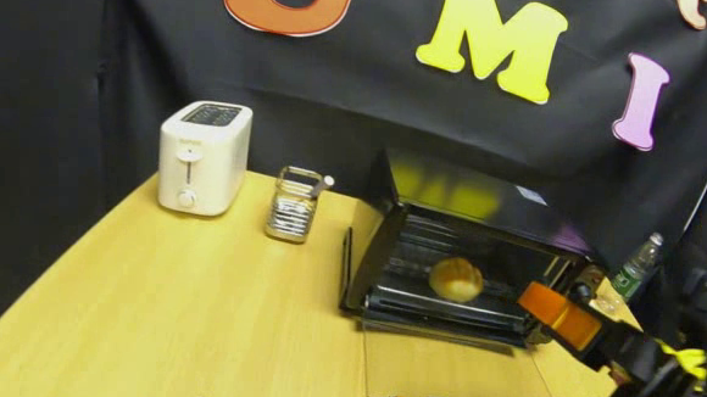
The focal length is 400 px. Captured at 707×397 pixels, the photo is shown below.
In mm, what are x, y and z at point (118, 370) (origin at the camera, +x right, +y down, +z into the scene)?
(-230, 188, 296)

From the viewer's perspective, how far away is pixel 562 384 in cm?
43.1

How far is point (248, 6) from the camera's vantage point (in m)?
0.720

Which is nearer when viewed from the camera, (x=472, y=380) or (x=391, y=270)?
(x=472, y=380)

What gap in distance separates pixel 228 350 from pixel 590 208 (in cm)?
97.6

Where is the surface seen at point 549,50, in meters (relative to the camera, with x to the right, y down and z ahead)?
(0.464, -0.407, 0.776)

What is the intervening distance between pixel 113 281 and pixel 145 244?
9.7 cm

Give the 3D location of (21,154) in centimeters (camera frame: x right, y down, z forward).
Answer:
(-64.8, -13.0, 56.3)

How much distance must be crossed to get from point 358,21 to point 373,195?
47.7 cm

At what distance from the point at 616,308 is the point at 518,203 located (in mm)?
404

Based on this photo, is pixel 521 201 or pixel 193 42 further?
pixel 193 42

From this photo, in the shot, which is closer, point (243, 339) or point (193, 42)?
point (243, 339)

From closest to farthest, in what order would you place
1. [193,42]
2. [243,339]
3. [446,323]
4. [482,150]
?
1. [243,339]
2. [446,323]
3. [193,42]
4. [482,150]

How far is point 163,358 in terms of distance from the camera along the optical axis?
33.2cm

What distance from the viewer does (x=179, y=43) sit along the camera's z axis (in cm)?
72.1

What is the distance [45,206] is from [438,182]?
79.5 centimetres

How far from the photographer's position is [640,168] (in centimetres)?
86.7

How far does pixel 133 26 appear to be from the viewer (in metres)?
0.684

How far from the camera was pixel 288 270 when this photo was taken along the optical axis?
0.537 meters

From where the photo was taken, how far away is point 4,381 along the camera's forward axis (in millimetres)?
217

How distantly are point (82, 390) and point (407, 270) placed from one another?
440 millimetres

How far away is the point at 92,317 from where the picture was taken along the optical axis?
344mm

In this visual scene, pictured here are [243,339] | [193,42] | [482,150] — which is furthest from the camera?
[482,150]
